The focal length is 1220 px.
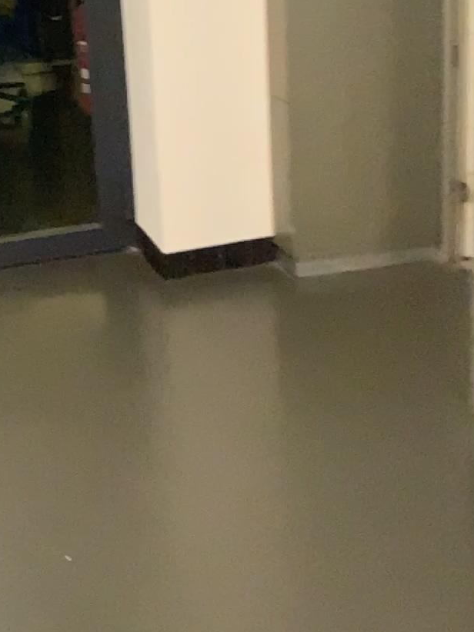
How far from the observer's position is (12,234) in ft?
13.8

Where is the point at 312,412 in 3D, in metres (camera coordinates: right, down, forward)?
(0.18, 0.23, 3.08)

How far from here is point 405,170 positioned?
394 cm

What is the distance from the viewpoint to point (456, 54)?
3.71 meters

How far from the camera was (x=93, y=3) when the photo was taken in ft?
12.7

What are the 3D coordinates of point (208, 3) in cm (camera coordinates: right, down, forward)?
(-8, -97, 371)

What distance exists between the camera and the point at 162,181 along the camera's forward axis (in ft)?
12.7

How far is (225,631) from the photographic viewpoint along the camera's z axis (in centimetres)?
230

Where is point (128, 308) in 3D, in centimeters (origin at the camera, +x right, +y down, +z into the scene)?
(-33, -2, 373)

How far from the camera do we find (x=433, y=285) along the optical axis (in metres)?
3.90

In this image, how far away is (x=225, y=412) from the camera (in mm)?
3089

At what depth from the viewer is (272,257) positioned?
405 cm
